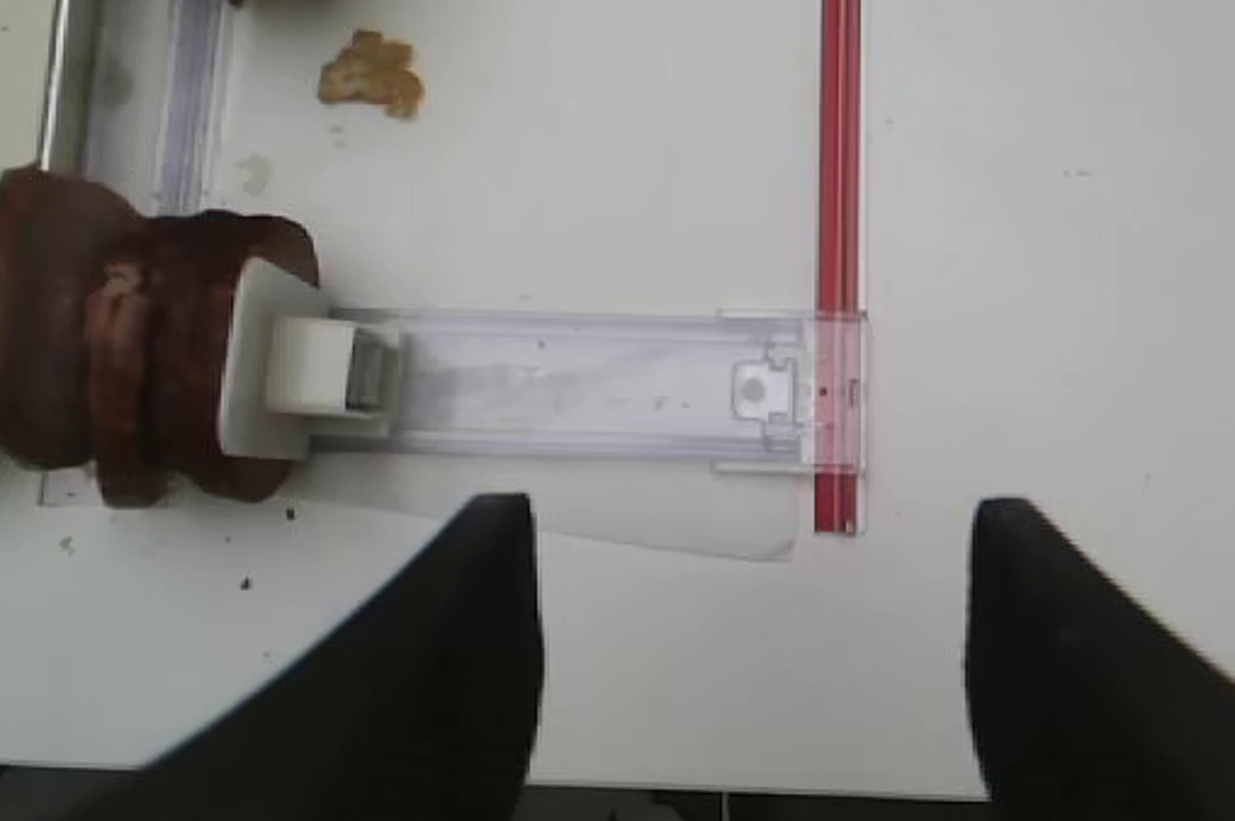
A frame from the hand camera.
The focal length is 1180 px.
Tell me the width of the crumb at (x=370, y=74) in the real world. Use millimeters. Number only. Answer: 24
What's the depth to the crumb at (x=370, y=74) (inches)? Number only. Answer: 11.9
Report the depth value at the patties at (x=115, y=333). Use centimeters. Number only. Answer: 23.2
